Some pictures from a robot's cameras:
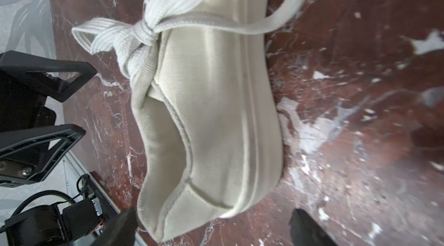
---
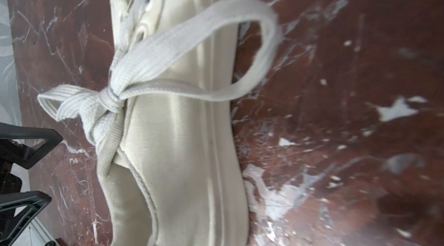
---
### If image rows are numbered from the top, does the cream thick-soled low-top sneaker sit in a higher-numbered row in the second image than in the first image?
Yes

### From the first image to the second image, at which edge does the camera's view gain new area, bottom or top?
Top

